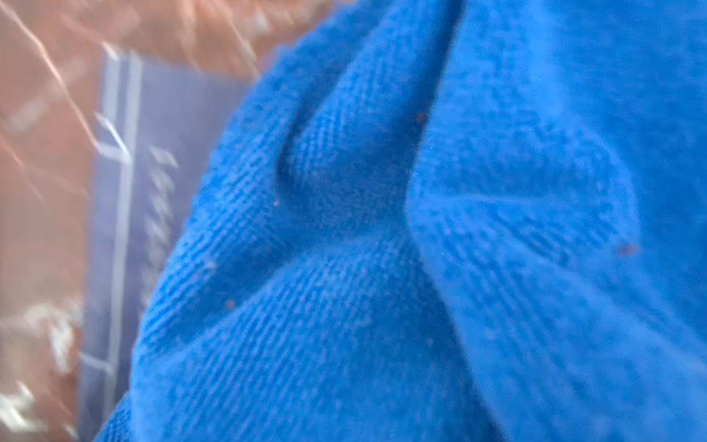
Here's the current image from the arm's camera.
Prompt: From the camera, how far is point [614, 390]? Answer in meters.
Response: 0.076 m

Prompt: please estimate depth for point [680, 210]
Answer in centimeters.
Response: 7.9 cm

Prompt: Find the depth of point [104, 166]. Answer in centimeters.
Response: 9.9 cm

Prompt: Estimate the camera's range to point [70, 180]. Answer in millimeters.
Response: 101 mm

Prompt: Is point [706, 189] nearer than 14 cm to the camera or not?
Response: yes

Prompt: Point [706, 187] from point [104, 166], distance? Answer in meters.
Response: 0.122 m

